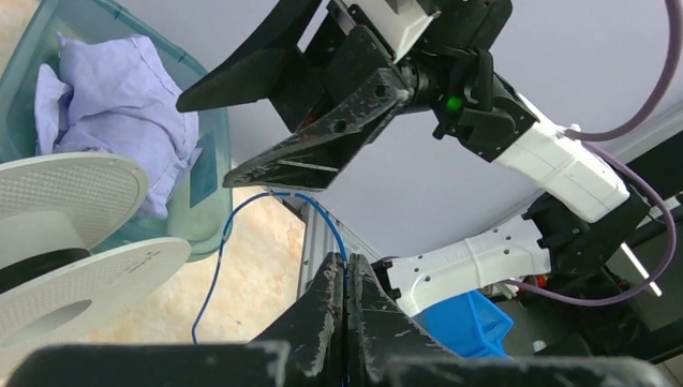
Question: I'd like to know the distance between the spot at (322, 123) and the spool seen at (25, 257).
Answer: 19.5 centimeters

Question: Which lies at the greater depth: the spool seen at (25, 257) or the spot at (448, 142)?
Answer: the spot at (448, 142)

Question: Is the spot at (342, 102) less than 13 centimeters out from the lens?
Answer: no

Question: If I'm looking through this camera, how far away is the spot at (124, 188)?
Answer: 34.1 centimeters

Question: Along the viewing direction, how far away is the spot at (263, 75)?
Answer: 33.4 centimeters

